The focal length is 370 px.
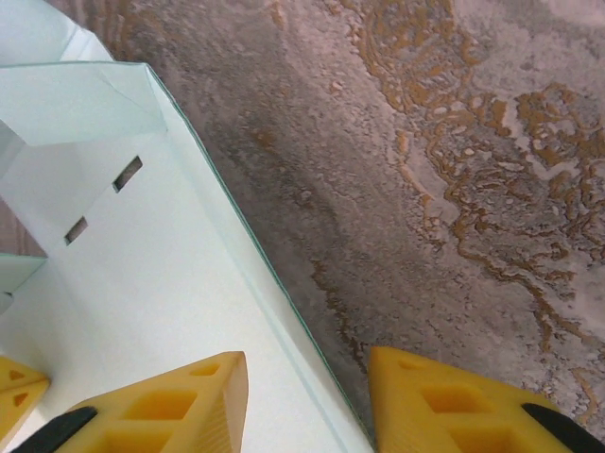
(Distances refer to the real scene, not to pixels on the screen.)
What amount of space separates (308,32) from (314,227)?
0.200ft

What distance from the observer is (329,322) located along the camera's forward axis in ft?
0.404

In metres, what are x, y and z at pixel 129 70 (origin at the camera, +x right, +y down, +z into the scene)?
(-0.061, -0.055, 0.129)

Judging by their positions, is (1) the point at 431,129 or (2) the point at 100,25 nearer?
(1) the point at 431,129

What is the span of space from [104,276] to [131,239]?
0.085 feet

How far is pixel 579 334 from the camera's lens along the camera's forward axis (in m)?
0.095

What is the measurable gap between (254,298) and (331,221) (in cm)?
4.1

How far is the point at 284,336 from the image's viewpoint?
0.130m

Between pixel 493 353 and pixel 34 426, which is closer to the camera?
pixel 493 353

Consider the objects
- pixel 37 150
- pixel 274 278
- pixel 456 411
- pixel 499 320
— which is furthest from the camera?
pixel 37 150

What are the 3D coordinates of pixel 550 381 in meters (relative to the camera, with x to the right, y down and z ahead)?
(0.067, 0.042, 0.099)

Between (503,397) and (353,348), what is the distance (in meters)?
0.060

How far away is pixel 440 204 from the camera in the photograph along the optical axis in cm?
10.5

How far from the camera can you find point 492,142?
97mm

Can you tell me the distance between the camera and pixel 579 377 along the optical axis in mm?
96

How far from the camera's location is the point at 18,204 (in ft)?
0.600

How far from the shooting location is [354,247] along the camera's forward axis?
11.6cm
